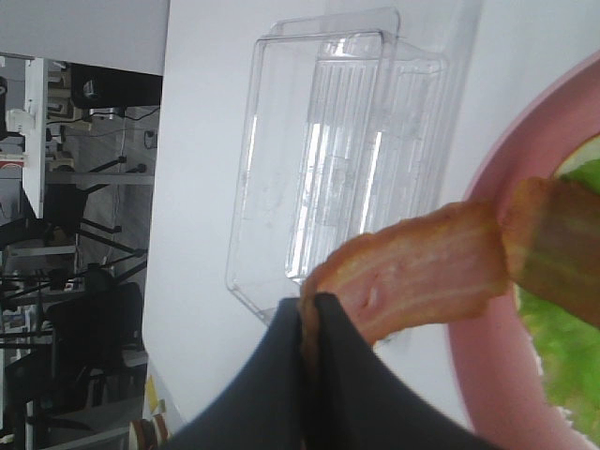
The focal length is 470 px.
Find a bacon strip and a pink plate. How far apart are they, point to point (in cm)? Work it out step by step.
Bacon strip: pixel (550, 224), depth: about 17.8 cm
Pink plate: pixel (511, 414), depth: about 20.5 cm
Offset in the image plane: about 8.3 cm
Depth offset = 20.5 - 17.8 = 2.7 cm
Straight-line distance = sqrt(offset in the image plane^2 + depth offset^2) = sqrt(8.3^2 + 2.7^2) = 8.7 cm
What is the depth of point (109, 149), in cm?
388.9
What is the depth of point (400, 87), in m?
0.28
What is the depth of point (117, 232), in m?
3.65
